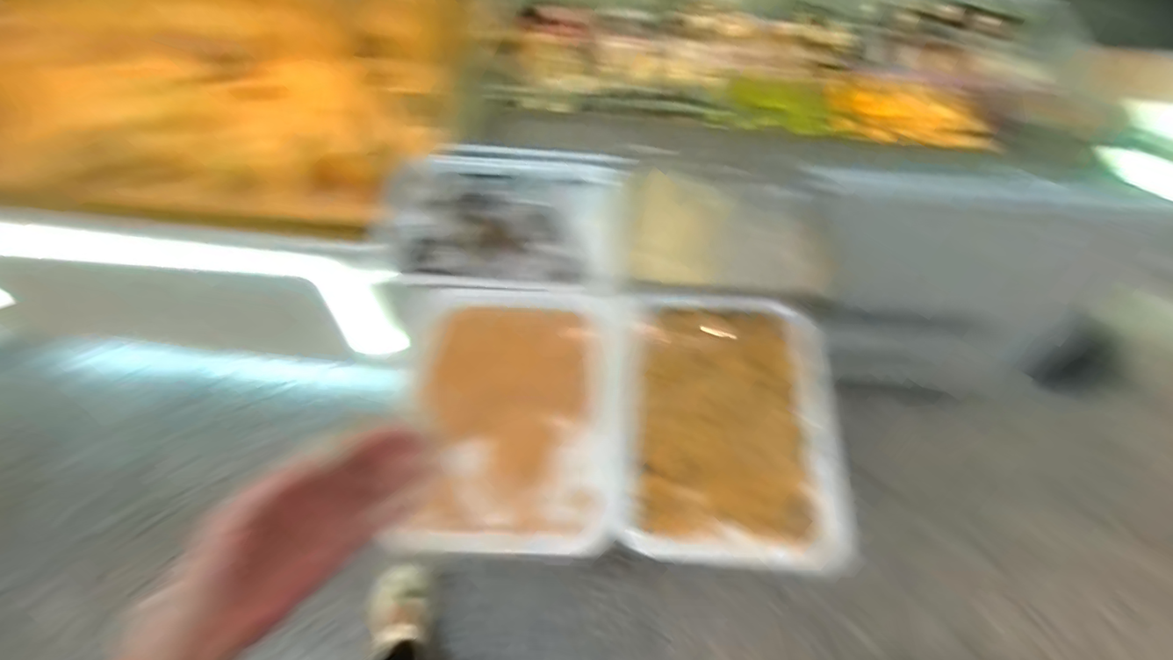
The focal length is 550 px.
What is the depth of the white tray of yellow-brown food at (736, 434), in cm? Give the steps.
Endpoints: (739, 296), (739, 567)
Physical size ~ 36.9 cm
Size in pixels = 567 - 296 = 271 px
Distance from the camera = focal length * physical size / size in pixels = 550 * 36.9 / 271 = 74.9 cm
